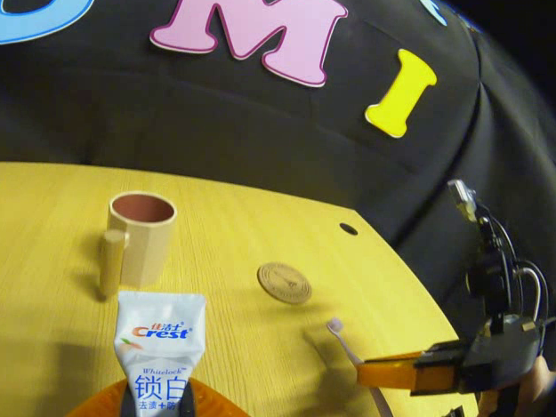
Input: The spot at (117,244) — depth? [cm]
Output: Close to 21.8 centimeters.
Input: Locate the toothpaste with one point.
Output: (160,350)
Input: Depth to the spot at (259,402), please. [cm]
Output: It's 21.7 centimeters away.
